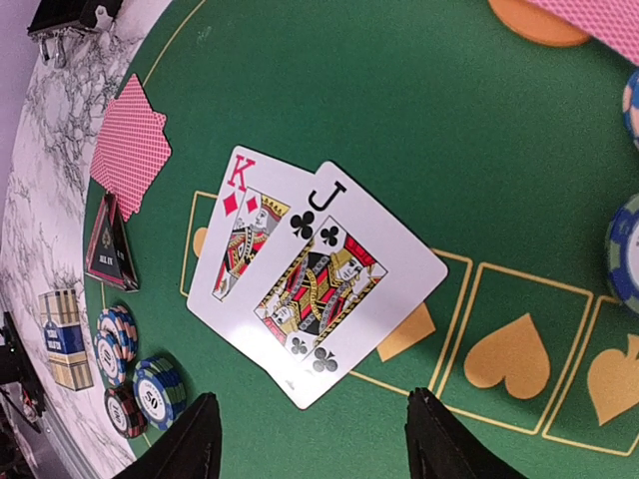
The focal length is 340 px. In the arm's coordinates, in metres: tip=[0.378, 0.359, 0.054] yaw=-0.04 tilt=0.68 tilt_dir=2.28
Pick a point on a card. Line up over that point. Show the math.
Card: pixel (342, 271)
Going straight down, the gripper lands at: (361, 372)
Offset right in the image ≈ -0.008 m
Offset up in the image ≈ 0.039 m
Image right, in the arm's axes = (cos(yaw), sin(yaw)) = (cos(-0.04), sin(-0.04)) = (0.999, -0.040)
Image up, in the arm's axes = (-sin(yaw), cos(yaw)) = (0.040, 0.999)
Move = offset right × image right + offset up × image up = -0.008 × (0.999, -0.040) + 0.039 × (0.040, 0.999) = (-0.006, 0.039) m
New position = tip + move = (0.378, 0.359) + (-0.006, 0.039) = (0.372, 0.398) m
Length of the move = √((-0.006)² + 0.039²) = 0.039 m
Lined up to begin with (within 0.02 m)? 0.039 ≥ 0.02, so no
